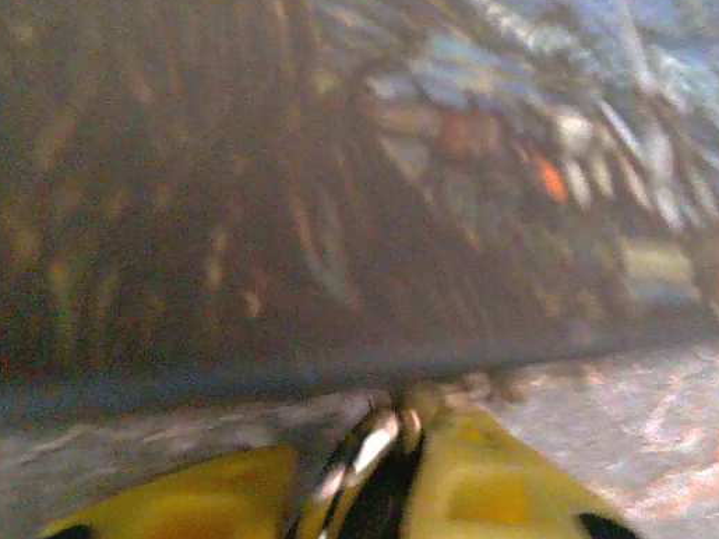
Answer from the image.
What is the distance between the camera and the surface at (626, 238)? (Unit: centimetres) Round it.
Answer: 16 centimetres
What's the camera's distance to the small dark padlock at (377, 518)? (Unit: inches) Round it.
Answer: 4 inches
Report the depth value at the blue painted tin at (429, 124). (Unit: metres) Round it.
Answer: 0.14 metres
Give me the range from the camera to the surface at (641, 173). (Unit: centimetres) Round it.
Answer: 18 centimetres
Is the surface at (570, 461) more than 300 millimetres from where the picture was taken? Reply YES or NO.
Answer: NO
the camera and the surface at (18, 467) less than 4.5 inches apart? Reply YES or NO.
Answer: YES
